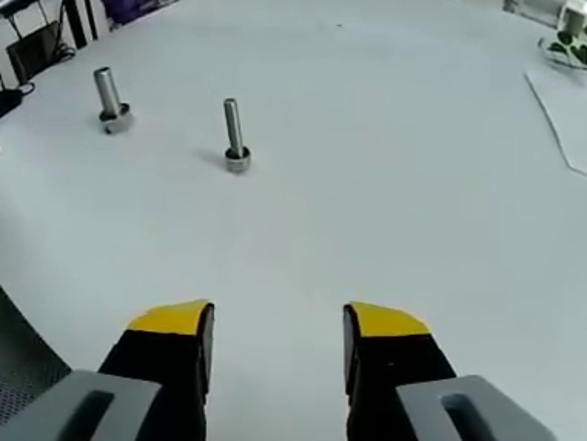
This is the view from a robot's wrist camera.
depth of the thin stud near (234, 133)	23.9 cm
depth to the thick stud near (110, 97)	27.7 cm
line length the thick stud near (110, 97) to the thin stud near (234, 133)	15.7 cm
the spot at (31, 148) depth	28.6 cm
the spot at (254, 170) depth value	26.3 cm
